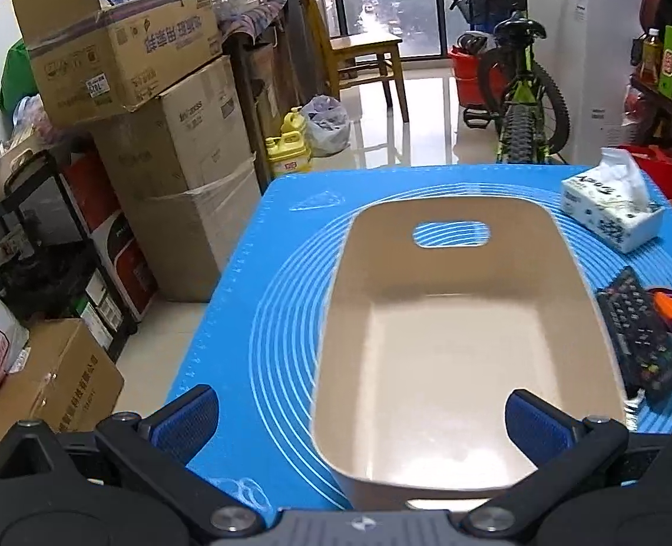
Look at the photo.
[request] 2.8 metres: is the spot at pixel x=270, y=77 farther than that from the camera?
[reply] No
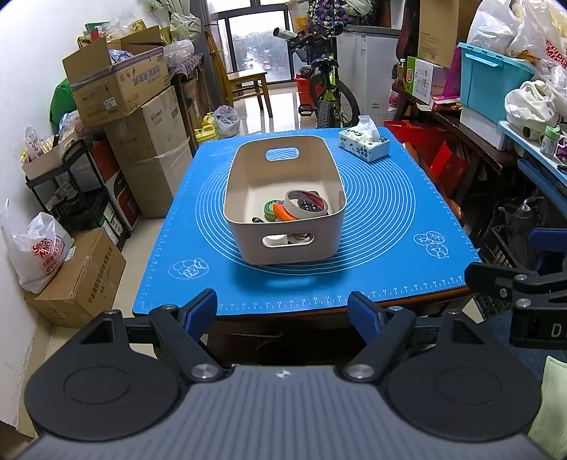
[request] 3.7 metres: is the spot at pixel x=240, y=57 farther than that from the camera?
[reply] No
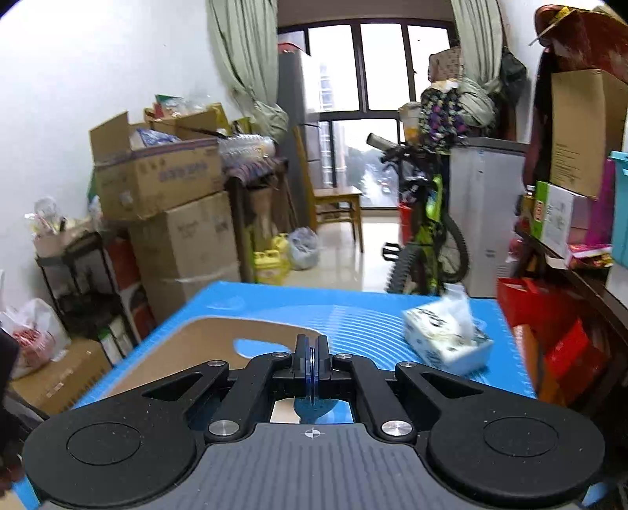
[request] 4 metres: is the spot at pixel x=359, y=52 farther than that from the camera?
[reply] No
